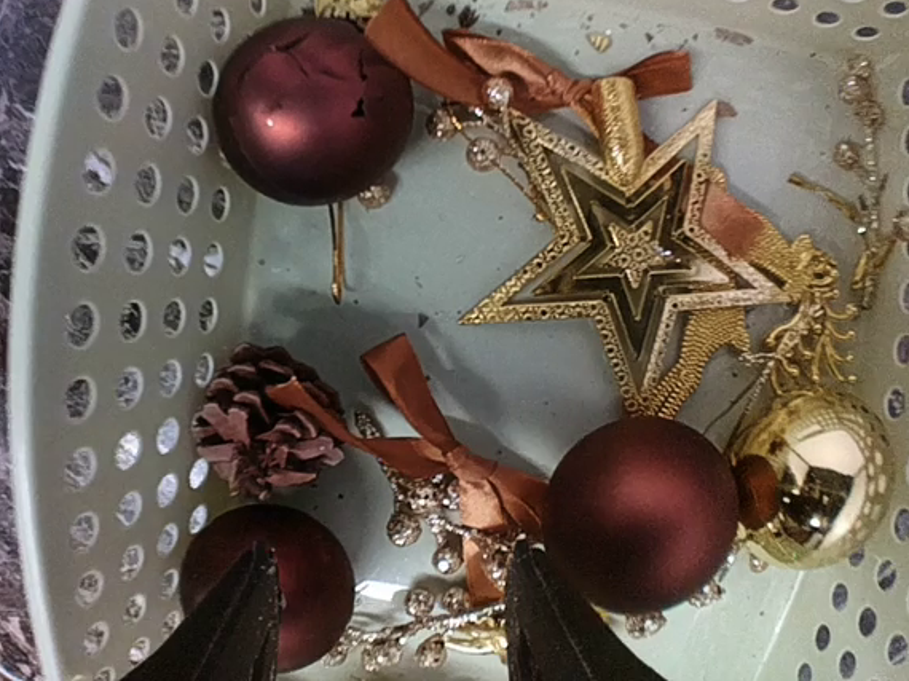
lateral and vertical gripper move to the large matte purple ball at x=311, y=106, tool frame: 1.7 cm to the left / 7.7 cm up.
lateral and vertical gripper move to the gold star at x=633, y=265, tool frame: 6.3 cm to the right / 3.8 cm up.
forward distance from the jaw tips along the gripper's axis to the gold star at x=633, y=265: 6.1 cm.
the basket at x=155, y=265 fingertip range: 8.2 cm.
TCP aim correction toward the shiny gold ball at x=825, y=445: 10.2 cm to the right / 1.4 cm up.
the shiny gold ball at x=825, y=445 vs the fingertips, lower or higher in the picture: Higher.
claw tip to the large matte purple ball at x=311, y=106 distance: 9.5 cm.
